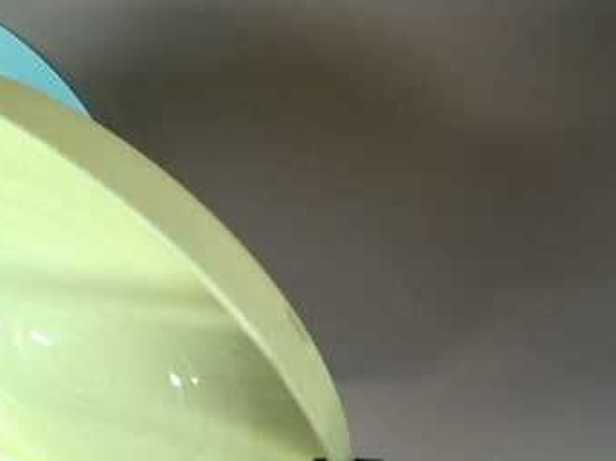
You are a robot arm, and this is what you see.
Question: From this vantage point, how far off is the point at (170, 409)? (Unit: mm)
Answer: 189 mm

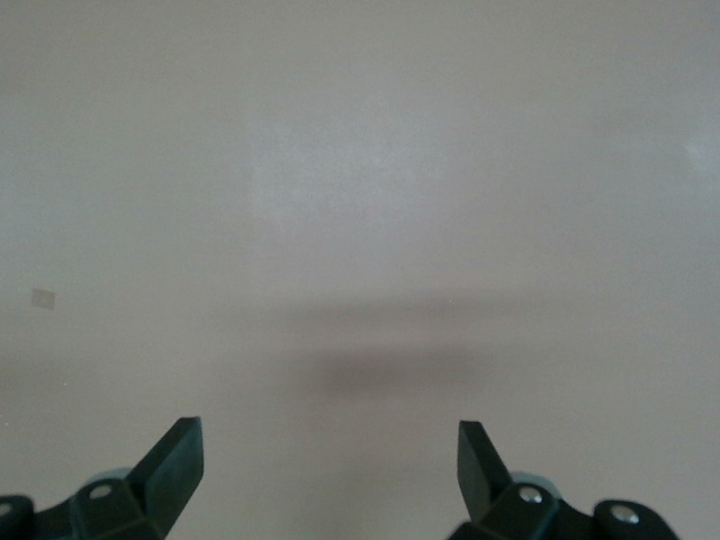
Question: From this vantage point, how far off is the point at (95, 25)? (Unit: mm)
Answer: 532 mm

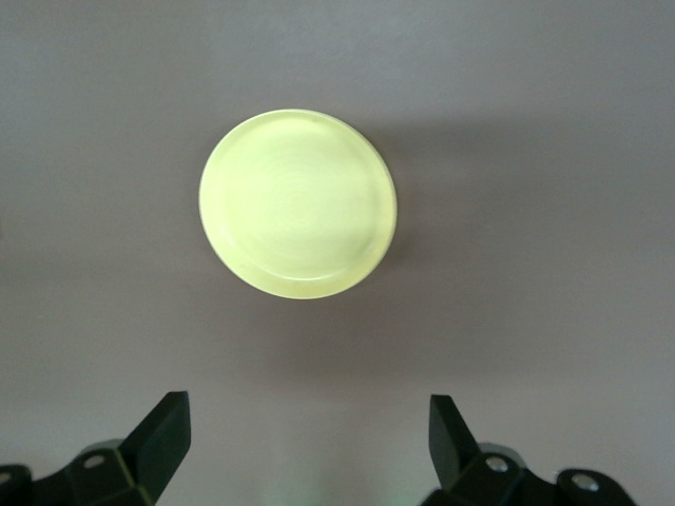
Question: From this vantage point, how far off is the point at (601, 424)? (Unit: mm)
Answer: 474 mm

